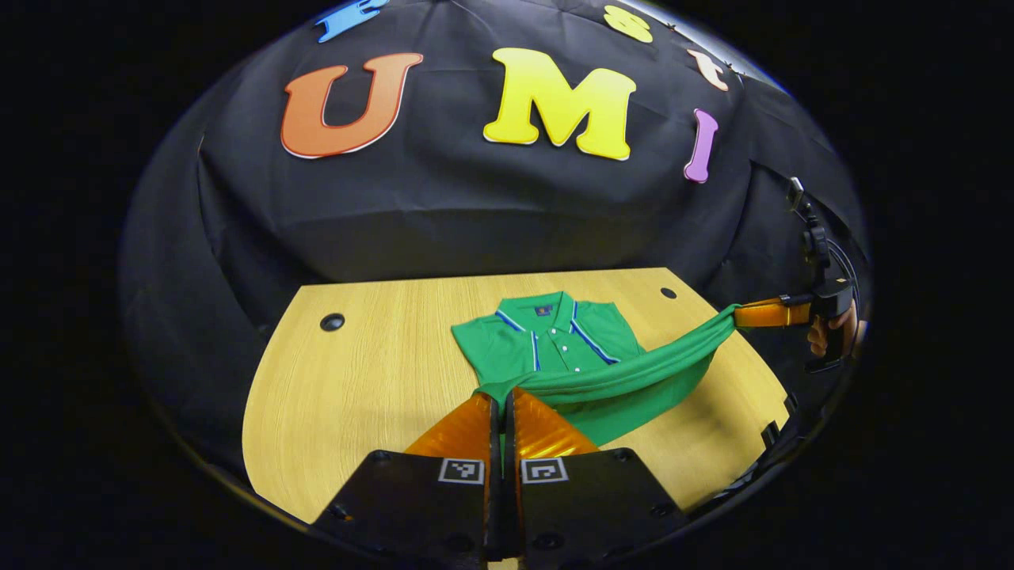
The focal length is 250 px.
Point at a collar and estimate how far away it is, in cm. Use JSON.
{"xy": [516, 309], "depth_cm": 48.8}
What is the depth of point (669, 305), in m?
0.555
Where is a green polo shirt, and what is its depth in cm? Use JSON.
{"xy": [554, 345], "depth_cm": 41.9}
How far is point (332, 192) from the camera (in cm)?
38.8
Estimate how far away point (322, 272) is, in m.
0.485
